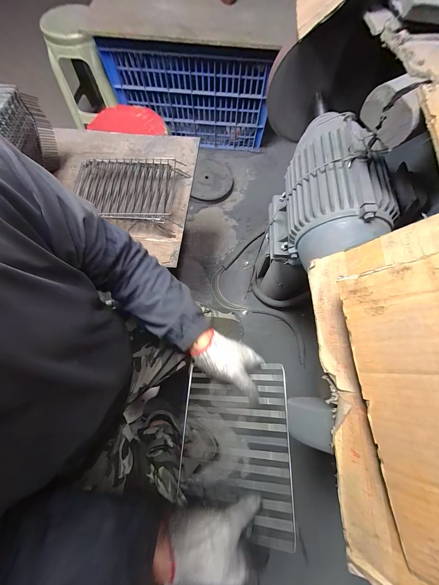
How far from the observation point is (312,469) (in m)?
0.801

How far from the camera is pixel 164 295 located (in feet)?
1.296

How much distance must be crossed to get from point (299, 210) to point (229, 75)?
1.041 meters

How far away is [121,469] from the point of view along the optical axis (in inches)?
17.55

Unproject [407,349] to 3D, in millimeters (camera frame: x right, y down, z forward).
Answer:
(175, 53, 208)

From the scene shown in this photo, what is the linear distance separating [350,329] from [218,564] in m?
0.334

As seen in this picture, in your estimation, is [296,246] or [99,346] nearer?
[99,346]

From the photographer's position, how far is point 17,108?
553mm

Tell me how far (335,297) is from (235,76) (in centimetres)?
127.5

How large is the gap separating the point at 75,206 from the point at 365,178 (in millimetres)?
478

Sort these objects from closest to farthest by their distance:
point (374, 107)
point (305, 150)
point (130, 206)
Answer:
point (374, 107) → point (305, 150) → point (130, 206)

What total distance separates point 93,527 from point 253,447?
24.5cm

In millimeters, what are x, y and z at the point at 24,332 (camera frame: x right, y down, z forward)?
(-195, 40, 222)

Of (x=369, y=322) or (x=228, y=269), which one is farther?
(x=228, y=269)

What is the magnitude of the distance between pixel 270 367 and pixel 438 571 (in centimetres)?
27.3

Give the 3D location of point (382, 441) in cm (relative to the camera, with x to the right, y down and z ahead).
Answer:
(16.1, 14.7, 21.9)

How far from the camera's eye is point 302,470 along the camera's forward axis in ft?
2.630

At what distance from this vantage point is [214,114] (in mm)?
1243

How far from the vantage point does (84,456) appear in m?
0.427

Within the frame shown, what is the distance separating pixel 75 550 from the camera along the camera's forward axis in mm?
282

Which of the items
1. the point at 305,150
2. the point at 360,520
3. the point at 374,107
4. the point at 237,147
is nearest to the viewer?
the point at 360,520

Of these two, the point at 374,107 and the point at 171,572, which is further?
the point at 374,107

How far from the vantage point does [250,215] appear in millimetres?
1220
